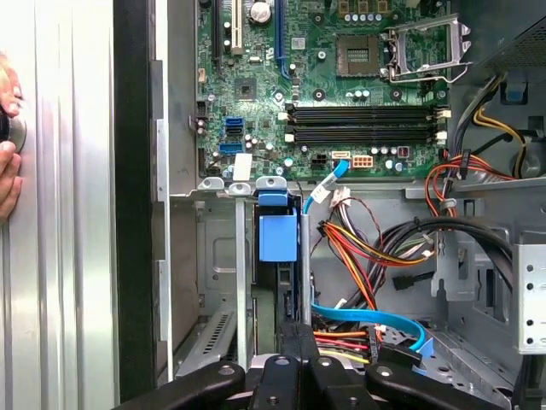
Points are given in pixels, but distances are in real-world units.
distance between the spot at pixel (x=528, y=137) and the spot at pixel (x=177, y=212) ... 0.342 m.
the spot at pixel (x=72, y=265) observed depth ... 0.355 m.
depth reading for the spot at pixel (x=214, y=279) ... 0.347 m.
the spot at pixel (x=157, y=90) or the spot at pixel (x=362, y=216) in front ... The spot at pixel (x=157, y=90).
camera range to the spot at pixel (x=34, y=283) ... 0.355 m.
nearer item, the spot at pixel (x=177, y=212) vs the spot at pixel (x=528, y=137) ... The spot at pixel (x=177, y=212).
